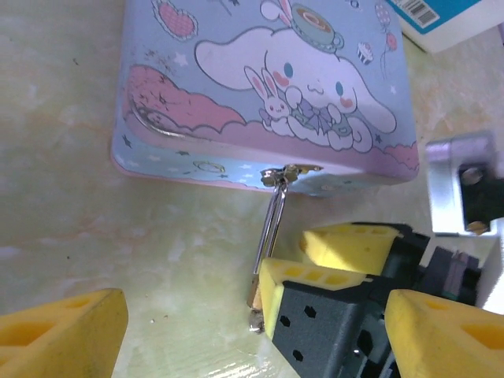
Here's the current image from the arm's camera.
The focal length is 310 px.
**Question:** Give the end-effector-frame move to the pale-blue cartoon tin seen at <260, 87>, all three parts. Answer in a sentence.
**Answer:** The gripper-frame move from the fingertips to the pale-blue cartoon tin seen at <260, 87> is 0.0 inches right, 1.7 inches up and 3.0 inches forward.

**Question:** What's the camera depth reading for the shackle seen at <272, 224>? Answer in a sentence.
**Answer:** The distance from the camera to the shackle seen at <272, 224> comes out to 7.3 inches.

**Question:** I need to line up with the shackle seen at <272, 224>. How far sideways? Answer in a sentence.
**Answer:** The left/right displacement of the shackle seen at <272, 224> relative to the tool tip is 0.4 inches right.

